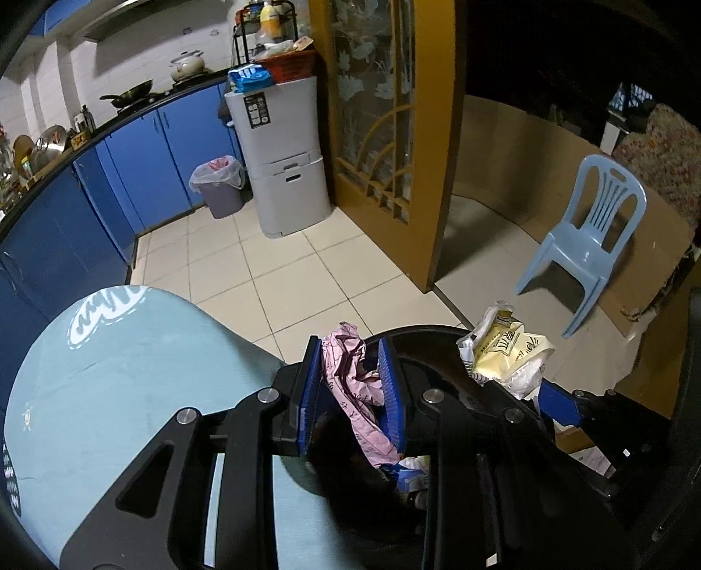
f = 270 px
Question: How much farther away does the lined waste basket @ (219, 184) sit than the grey cabinet @ (285, 153) (centimetres)?
Answer: About 27.6 centimetres.

Question: Depth of the black round trash bin @ (420, 333) from the viewer (centimetres)?
Answer: About 22.6 centimetres.

Question: Is it more than 200 centimetres from the camera to pixel (525, 187)? (Y/N)
Answer: N.

Question: How far off is pixel (550, 169) from whoever took this picture (centimetres)?
Answer: About 92.1 centimetres.

Question: Tell me the distance from the viewpoint to pixel (374, 194). [centimetres]
Answer: About 101.1 centimetres.

